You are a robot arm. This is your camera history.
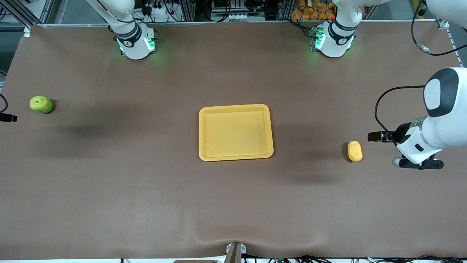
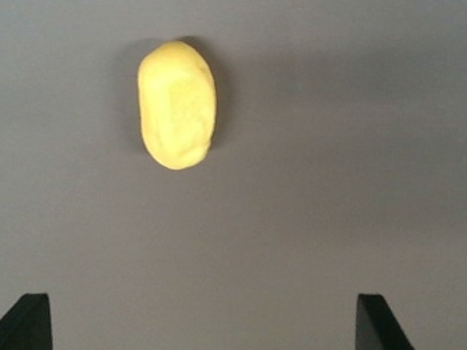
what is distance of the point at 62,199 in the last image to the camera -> 43.3 centimeters
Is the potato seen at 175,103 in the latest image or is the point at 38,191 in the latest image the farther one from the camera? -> the point at 38,191 in the latest image
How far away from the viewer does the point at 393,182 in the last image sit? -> 43.2 centimeters
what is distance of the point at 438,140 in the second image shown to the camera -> 41.5 centimeters
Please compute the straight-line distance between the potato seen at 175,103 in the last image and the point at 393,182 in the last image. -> 20.2 centimeters
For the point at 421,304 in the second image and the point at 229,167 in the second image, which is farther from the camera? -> the point at 421,304 in the second image
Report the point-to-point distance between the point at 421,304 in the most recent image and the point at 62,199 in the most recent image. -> 33.8 centimeters
